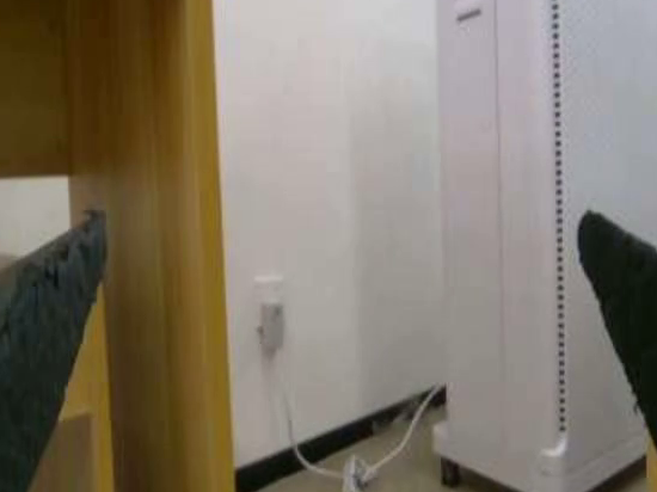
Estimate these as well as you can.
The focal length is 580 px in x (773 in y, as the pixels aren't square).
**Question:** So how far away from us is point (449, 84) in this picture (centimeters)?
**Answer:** 127.7 centimeters

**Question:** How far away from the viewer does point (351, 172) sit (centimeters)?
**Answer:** 164.5 centimeters

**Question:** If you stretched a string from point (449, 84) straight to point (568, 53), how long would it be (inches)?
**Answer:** 9.4 inches

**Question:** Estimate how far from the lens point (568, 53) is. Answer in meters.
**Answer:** 1.157 meters

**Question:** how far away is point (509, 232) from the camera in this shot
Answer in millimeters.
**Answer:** 1198 millimeters

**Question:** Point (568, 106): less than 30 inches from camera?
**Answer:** no

